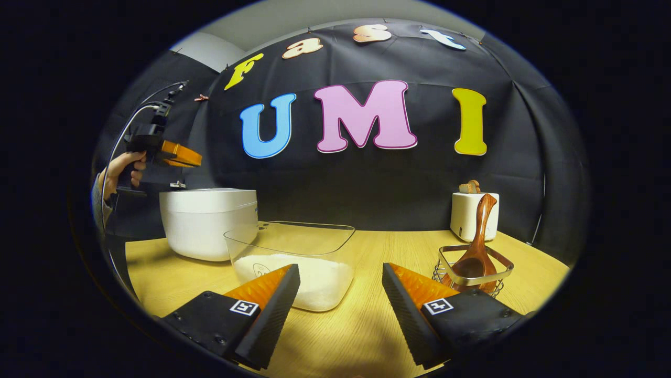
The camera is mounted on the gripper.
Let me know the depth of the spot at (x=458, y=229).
Approx. 43.9 centimeters
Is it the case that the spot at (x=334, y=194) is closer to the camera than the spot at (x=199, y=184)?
Yes
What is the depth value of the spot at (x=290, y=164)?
Approx. 63.7 centimeters
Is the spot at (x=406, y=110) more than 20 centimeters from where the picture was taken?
Yes
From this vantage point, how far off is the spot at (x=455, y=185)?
Approx. 50.9 centimeters
